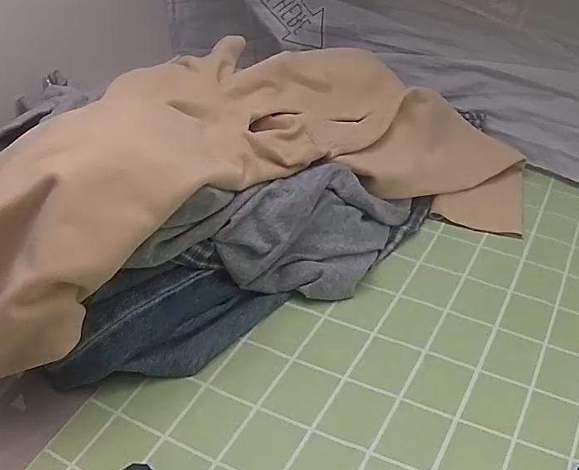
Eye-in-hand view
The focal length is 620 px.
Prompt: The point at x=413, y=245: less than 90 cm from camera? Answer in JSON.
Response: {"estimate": true}

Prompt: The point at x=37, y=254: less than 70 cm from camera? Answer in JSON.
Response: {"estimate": true}

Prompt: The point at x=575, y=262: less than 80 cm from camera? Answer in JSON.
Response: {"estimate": true}

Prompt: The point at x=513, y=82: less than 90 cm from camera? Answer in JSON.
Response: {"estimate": true}

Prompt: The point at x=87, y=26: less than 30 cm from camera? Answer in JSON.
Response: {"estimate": false}

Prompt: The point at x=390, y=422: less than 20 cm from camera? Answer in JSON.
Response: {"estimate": false}

